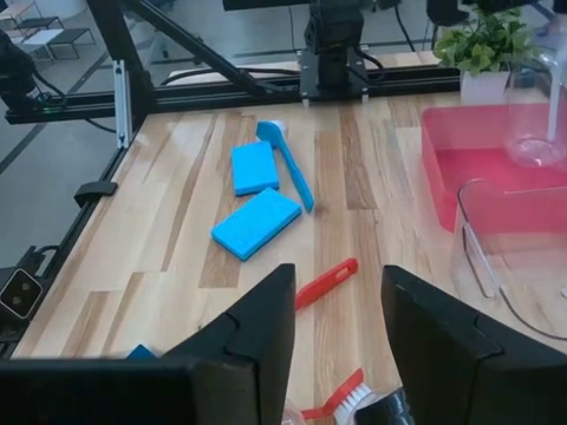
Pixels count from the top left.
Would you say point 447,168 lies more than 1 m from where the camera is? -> No.
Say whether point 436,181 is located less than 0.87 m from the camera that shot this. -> Yes.
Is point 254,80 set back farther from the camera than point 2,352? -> Yes.
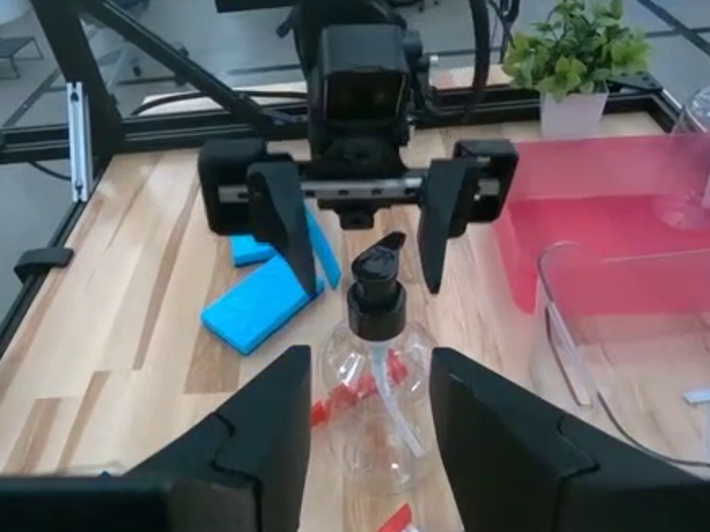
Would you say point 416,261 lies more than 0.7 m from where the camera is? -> No.
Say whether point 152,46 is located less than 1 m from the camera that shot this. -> Yes.
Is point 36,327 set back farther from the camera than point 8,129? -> No.
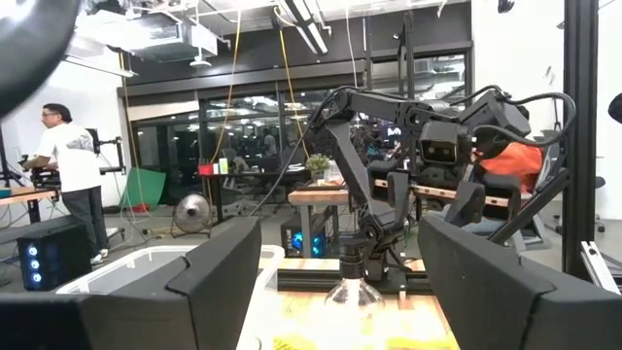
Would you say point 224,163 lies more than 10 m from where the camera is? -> No.
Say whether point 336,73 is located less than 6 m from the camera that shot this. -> Yes.
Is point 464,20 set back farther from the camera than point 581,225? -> Yes.
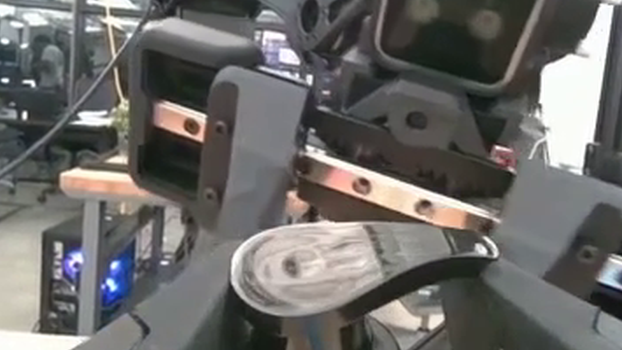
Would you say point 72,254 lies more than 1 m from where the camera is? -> Yes.
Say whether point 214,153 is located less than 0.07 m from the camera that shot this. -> No.
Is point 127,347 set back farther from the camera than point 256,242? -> No.
